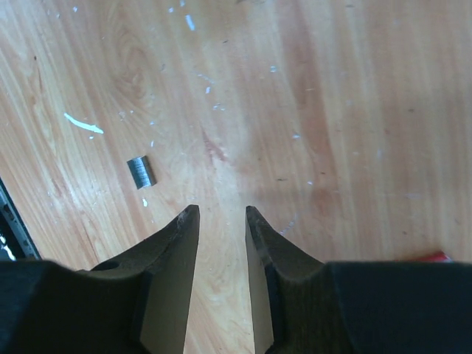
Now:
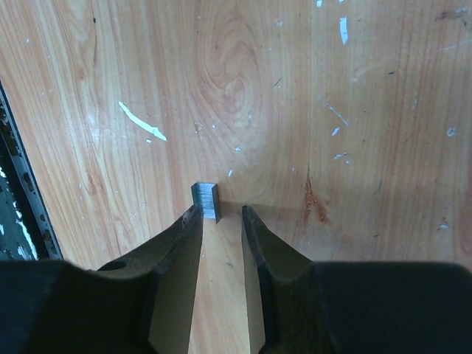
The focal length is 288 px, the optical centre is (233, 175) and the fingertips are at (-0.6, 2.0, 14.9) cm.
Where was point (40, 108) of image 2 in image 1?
[7, 136]
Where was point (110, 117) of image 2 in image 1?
[60, 127]
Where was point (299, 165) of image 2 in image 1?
[194, 122]
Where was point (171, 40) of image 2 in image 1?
[89, 58]
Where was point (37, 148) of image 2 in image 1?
[9, 170]
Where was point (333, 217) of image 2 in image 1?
[228, 154]
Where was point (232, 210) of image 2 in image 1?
[162, 173]
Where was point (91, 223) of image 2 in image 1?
[63, 225]
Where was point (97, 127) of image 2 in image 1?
[52, 138]
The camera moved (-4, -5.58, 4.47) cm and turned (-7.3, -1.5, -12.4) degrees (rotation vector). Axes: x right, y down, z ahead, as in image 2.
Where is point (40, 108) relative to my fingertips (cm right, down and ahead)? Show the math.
Same point in image 1: (7, 136)
Lens distortion: small
With the camera's turn undone = (7, 136) rotated by (7.3, 1.5, 12.4) degrees = (29, 51)
Parallax in y = 51 - 108 = -57 px
Pixels from centre = 51 - 175 = -124 px
Depth = (focal length * move down - pixels from centre * move ahead) / parallax = (288 * (-5.58) - (-124) * 4.47) / (-57) = (-1607.04 - (-554.28)) / (-57) = -1052.76 / (-57) = 18.5 cm
Right of the camera ~ -12.5 cm
Down from the camera ~ -4.4 cm
Offset = (right, down, depth) - fingertips = (-12.5, -4.4, 18.5) - (-0.6, 2.0, 14.9) = (-11.9, -6.4, 3.6) cm
Is that point where the fingertips would close? no
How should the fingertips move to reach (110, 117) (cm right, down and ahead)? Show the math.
Same point in image 1: (60, 127)
Lens distortion: small
With the camera's turn undone = (60, 127) rotated by (7.3, 1.5, 12.4) degrees = (82, 53)
Parallax in y = 53 - 117 = -64 px
Pixels from centre = 53 - 175 = -122 px
Depth = (focal length * move down - pixels from centre * move ahead) / parallax = (288 * (-5.58) - (-122) * 4.47) / (-64) = (-1607.04 - (-545.34)) / (-64) = -1061.7 / (-64) = 16.6 cm
Right of the camera = (x - centre x) * depth / focal length = (110 - 233) * 16.6 / 288 = -7.1 cm
Down from the camera = (y - centre y) * depth / focal length = (117 - 175) * 16.6 / 288 = -3.3 cm
Offset = (right, down, depth) - fingertips = (-7.1, -3.3, 16.6) - (-0.6, 2.0, 14.9) = (-6.5, -5.3, 1.7) cm
Is that point where the fingertips would close? no
